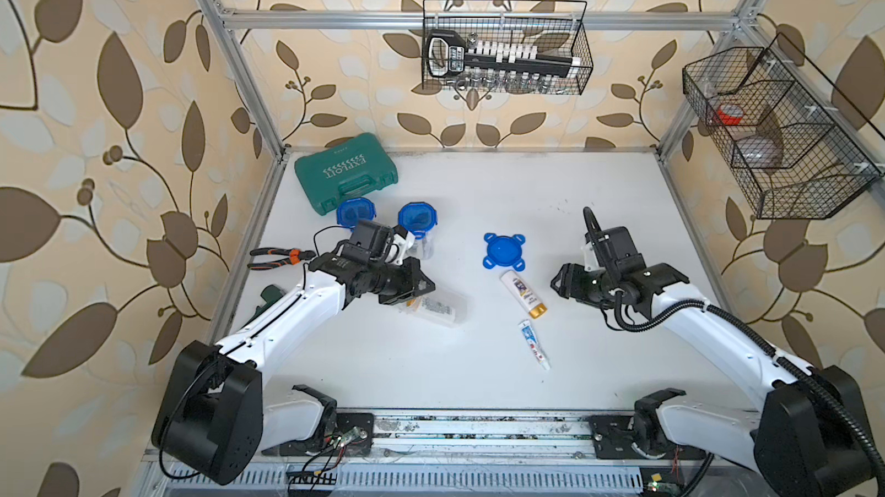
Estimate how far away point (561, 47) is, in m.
0.998
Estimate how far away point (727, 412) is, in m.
0.547
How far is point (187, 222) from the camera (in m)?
0.873
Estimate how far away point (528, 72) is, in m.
0.881
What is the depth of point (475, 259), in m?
0.992
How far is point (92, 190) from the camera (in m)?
0.635
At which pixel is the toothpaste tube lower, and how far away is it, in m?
(529, 334), 0.873 m
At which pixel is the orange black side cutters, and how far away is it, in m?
(293, 256), 0.994 m
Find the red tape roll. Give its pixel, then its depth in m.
(730, 114), 0.827 m
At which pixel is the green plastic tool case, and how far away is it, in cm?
(356, 169), 112.5 cm
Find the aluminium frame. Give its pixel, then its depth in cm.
(227, 22), 94.4 cm
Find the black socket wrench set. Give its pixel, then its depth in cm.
(469, 58), 85.8 cm
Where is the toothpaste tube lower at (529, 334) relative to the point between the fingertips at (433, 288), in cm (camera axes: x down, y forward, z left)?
11.0, 4.8, -20.5
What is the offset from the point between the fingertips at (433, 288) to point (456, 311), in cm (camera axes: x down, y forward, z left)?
6.7, 6.9, -4.9
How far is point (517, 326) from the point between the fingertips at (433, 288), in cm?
21.7
